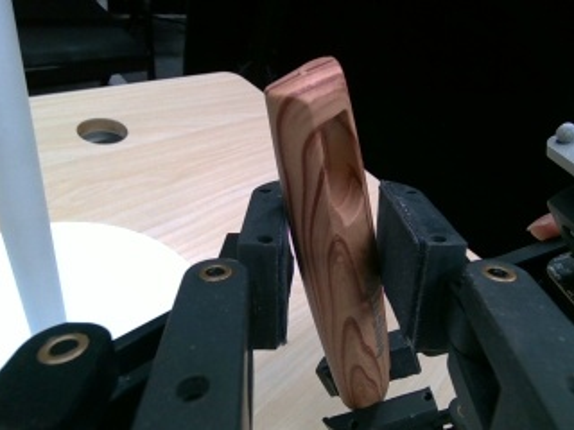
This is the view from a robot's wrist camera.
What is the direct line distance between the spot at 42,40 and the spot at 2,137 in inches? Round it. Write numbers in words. Thirty-nine inches.
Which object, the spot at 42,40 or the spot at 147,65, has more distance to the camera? The spot at 147,65.
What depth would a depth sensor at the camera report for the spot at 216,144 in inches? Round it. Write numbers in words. Eighteen inches.
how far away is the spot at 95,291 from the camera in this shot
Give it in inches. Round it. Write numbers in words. Eleven inches.
